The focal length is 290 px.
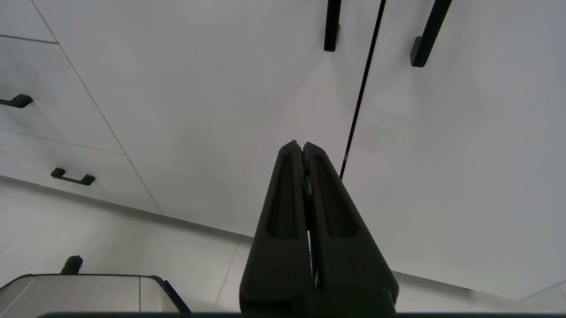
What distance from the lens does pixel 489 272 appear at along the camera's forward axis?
54.2 cm

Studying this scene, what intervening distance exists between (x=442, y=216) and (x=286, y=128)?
11.39 inches

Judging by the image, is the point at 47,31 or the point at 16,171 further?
the point at 16,171

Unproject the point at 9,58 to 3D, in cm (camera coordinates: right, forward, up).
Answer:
(-40.9, 42.5, 15.4)

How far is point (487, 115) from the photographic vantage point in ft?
0.99

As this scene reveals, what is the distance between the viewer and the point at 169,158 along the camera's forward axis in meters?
0.52

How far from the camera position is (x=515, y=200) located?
385 millimetres

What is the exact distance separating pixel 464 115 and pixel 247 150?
0.953ft

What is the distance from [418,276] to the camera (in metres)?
0.63

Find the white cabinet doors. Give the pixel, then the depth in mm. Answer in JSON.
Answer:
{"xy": [221, 105], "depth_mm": 386}

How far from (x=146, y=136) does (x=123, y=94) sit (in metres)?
0.09

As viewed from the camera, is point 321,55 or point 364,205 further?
point 364,205

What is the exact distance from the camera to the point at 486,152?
33.7 cm

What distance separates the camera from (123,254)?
2.373ft

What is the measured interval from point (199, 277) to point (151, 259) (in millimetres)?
136

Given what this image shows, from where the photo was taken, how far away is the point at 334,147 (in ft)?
1.29

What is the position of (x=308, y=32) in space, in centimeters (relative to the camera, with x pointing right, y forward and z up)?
(2.7, 28.0, 12.7)

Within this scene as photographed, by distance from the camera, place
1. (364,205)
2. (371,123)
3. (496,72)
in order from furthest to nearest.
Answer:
(364,205) > (371,123) > (496,72)
